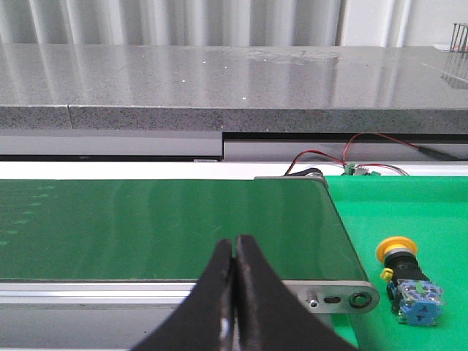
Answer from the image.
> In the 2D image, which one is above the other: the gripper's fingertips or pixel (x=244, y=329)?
The gripper's fingertips
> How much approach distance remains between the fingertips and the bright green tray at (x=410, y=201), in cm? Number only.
32.8
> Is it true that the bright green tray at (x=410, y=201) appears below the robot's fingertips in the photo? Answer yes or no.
No
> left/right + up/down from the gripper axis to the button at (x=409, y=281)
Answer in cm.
right: 14.6, down: 12.8
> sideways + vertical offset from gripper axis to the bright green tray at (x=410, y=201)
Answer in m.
right: 0.226, down: 0.135
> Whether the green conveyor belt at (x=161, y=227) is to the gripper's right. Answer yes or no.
No
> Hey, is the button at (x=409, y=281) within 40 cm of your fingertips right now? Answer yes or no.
Yes
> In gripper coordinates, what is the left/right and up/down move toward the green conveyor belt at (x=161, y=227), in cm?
left: 6.5, down: 8.9
